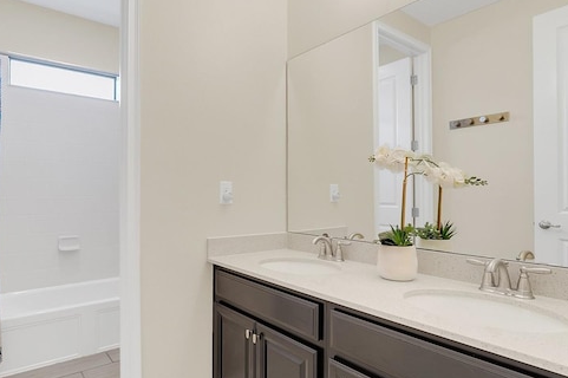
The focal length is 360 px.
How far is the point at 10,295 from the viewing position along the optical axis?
9.12 feet

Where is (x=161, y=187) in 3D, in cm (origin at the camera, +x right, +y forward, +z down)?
(-62, 177, -1)

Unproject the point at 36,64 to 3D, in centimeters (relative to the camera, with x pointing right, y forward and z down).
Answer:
(-223, 307, -112)

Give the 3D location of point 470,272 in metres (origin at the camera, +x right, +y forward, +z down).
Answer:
(0.74, 1.51, 0.33)

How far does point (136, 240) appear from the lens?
1681mm

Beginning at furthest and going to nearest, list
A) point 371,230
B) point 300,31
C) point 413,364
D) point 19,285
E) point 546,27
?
point 19,285, point 300,31, point 371,230, point 546,27, point 413,364

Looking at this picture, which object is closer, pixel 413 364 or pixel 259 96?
pixel 413 364

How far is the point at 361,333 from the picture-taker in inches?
47.4

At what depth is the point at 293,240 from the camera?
228cm

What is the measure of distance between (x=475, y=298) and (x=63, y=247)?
10.3ft

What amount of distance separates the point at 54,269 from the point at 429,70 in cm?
323

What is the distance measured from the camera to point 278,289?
1.53 m

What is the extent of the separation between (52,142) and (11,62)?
748mm

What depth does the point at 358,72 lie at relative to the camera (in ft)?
6.53

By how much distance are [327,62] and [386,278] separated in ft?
4.18

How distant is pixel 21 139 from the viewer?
2.90 m

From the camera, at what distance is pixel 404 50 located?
1.79m

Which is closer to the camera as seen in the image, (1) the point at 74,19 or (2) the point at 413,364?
(2) the point at 413,364

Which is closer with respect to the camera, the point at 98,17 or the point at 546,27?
the point at 546,27

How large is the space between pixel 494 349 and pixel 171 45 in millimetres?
1804

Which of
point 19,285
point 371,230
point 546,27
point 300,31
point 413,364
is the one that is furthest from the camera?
point 19,285

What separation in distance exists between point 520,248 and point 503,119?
0.49 meters

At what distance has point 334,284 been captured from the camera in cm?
145
